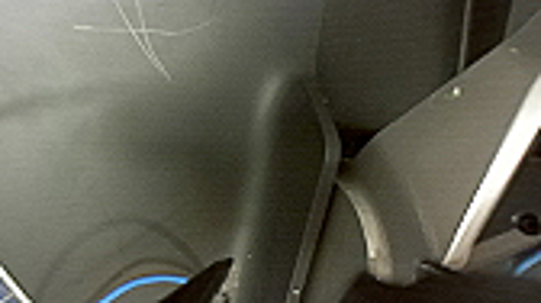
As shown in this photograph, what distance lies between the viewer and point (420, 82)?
0.925ft

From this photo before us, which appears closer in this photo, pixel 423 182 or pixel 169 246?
pixel 423 182

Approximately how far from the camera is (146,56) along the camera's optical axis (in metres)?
0.165

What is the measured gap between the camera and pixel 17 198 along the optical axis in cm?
15.4

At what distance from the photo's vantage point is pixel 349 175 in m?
0.176

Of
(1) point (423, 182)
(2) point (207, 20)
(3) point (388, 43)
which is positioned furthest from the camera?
(3) point (388, 43)

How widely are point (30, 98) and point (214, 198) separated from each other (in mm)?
114

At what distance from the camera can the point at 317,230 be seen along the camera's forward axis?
0.176 metres

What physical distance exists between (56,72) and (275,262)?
16.9 centimetres

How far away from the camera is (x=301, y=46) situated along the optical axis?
196 mm

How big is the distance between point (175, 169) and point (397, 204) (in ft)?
0.426

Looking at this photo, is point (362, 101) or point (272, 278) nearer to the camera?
point (272, 278)

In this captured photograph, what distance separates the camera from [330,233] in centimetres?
18.0

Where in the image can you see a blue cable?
(146, 282)

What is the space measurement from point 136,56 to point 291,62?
0.315ft

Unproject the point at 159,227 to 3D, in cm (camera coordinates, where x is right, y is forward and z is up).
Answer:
(-6.9, 18.4, -4.3)

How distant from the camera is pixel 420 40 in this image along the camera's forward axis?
0.272 meters

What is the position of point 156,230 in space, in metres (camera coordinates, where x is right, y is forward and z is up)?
(-0.071, 0.184, -0.045)
